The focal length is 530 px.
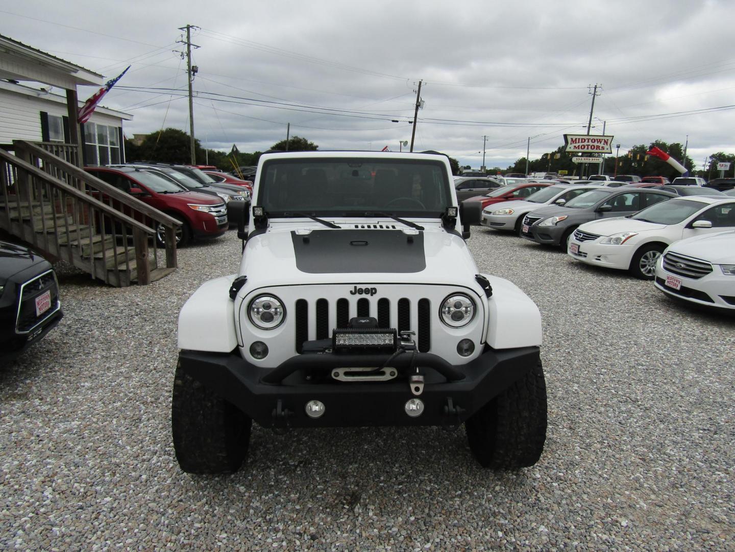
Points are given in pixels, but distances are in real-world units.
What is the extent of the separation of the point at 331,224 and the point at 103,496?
2.05m

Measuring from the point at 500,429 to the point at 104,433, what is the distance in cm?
255

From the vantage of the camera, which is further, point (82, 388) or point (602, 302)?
point (602, 302)

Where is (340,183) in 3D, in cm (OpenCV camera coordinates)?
(-20, -67, 386)

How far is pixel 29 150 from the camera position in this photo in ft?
28.3

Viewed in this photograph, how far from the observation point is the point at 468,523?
8.69ft

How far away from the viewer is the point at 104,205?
7.57 meters

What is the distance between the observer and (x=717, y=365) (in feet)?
16.2

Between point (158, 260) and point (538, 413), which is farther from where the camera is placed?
point (158, 260)

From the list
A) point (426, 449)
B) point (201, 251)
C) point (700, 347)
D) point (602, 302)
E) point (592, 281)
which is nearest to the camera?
point (426, 449)

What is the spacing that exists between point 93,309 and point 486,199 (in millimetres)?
12734

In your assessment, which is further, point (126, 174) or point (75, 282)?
point (126, 174)

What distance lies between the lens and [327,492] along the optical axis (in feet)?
9.47

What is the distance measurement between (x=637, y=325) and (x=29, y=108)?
70.2 ft

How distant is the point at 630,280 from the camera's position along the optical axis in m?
8.83

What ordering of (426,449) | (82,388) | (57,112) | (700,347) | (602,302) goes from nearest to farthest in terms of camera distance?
(426,449)
(82,388)
(700,347)
(602,302)
(57,112)

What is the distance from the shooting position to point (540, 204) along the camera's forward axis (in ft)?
48.0

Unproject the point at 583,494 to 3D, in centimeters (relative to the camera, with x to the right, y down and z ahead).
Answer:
(119, 120, 290)

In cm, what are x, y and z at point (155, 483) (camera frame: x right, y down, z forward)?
(-117, 115, 293)

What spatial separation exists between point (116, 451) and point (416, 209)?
2.55 meters

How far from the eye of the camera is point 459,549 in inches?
97.3

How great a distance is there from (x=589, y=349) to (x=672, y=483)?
2.38 metres

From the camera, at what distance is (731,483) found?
3.04 m
